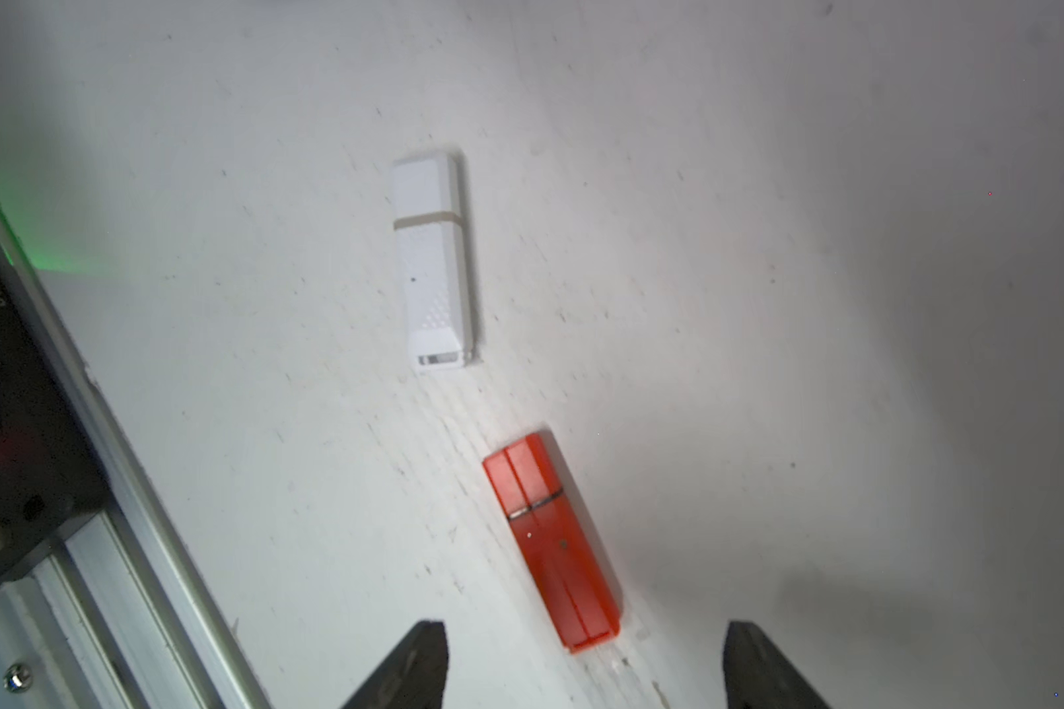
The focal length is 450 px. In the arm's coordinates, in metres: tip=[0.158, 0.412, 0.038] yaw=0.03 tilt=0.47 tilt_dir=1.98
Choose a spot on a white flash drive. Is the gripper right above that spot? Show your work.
White flash drive: pixel (434, 260)
Where the gripper would land: (589, 598)
Error right in the picture ≈ -0.042 m
Error up in the picture ≈ 0.082 m
Picture right, in the arm's axes = (cos(yaw), sin(yaw)) = (cos(0.03), sin(0.03)) = (1.000, 0.030)
Picture up, in the arm's axes = (-sin(yaw), cos(yaw)) = (-0.030, 1.000)
Move = error right × picture right + error up × picture up = -0.042 × (1.000, 0.030) + 0.082 × (-0.030, 1.000) = (-0.044, 0.081) m
Goal = tip + move = (0.158, 0.412) + (-0.044, 0.081) = (0.114, 0.493) m
Length of the move = √((-0.044)² + 0.081²) = 0.092 m
Lined up (within 0.02 m)? 0.092 ≥ 0.02, so no
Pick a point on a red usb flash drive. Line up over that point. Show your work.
Red usb flash drive: pixel (552, 540)
Where the gripper would land: (589, 598)
Error right in the picture ≈ -0.010 m
Error up in the picture ≈ 0.013 m
Picture right, in the arm's axes = (cos(yaw), sin(yaw)) = (cos(0.03), sin(0.03)) = (1.000, 0.030)
Picture up, in the arm's axes = (-sin(yaw), cos(yaw)) = (-0.030, 1.000)
Move = error right × picture right + error up × picture up = -0.010 × (1.000, 0.030) + 0.013 × (-0.030, 1.000) = (-0.010, 0.013) m
Goal = tip + move = (0.158, 0.412) + (-0.010, 0.013) = (0.148, 0.425) m
Length of the move = √((-0.010)² + 0.013²) = 0.016 m
Lined up before the move (within 0.02 m)? 0.016 < 0.02, so yes
